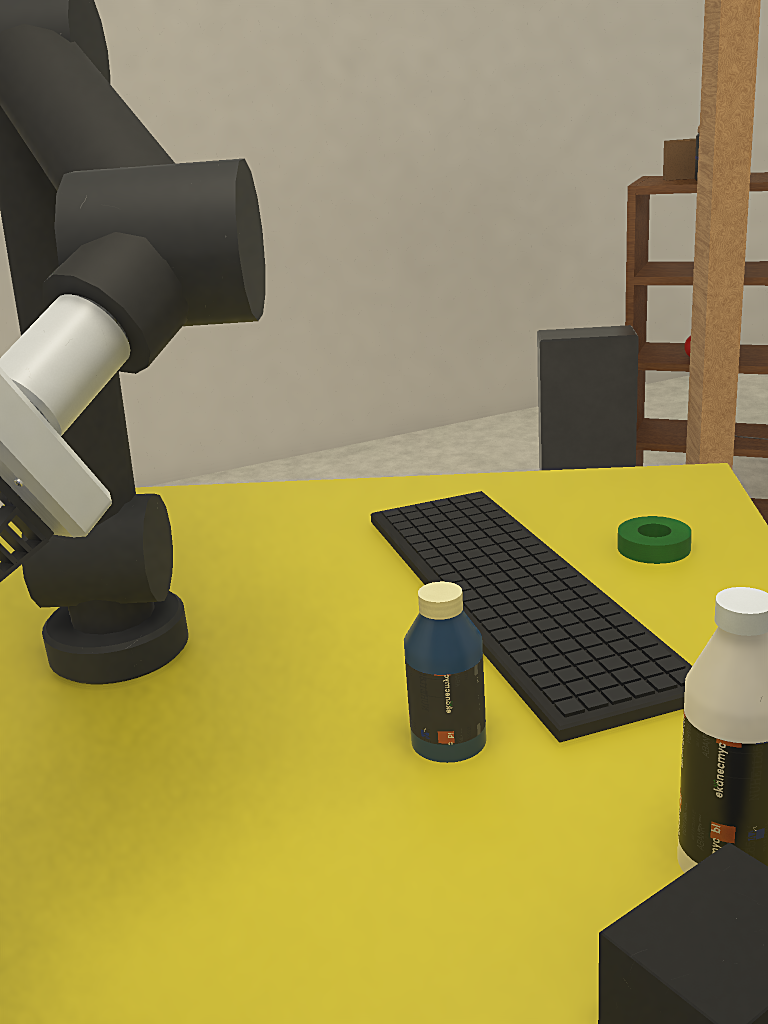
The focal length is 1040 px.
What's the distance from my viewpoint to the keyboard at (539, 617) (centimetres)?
87.2
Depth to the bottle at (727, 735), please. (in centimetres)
55.5
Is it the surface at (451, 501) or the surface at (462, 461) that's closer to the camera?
surface at (451, 501)
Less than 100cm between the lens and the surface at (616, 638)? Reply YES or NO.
YES
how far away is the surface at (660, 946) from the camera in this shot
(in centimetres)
47.9
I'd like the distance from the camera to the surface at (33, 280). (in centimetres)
77.8
